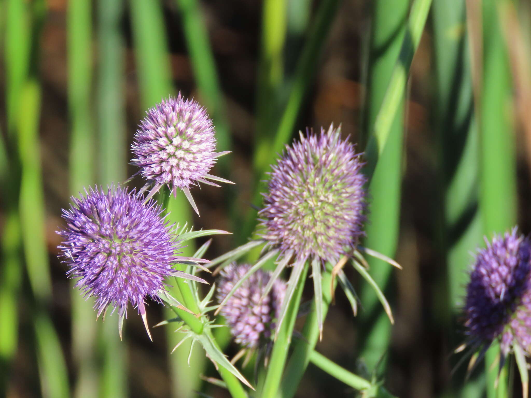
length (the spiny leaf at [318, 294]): 11 mm
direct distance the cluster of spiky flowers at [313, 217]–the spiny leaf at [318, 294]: 12 mm
